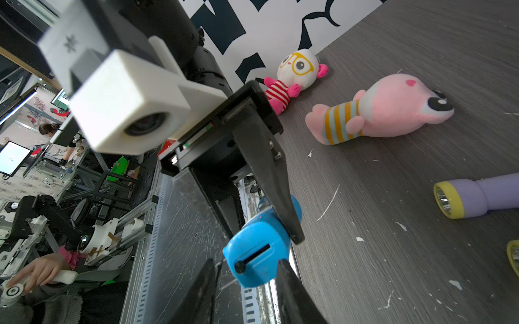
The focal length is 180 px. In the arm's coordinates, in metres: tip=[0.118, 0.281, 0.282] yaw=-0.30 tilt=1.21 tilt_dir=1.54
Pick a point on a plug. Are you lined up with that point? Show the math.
Plug: at (256, 255)
Spot straight below the gripper: (258, 269)
Error right in the picture ≈ -0.001 m
Error up in the picture ≈ 0.007 m
Picture right, in the arm's axes = (cos(yaw), sin(yaw)) = (cos(-0.30), sin(-0.30)) = (0.955, -0.296)
Picture up, in the arm's axes = (-sin(yaw), cos(yaw)) = (0.296, 0.955)
Move = error right × picture right + error up × picture up = -0.001 × (0.955, -0.296) + 0.007 × (0.296, 0.955) = (0.001, 0.007) m
New position = tip + move = (0.118, 0.281) + (0.001, 0.007) = (0.119, 0.288) m
Length of the move = √(0.001² + 0.007²) = 0.007 m
Lined up (within 0.02 m)? 0.007 < 0.02, so yes
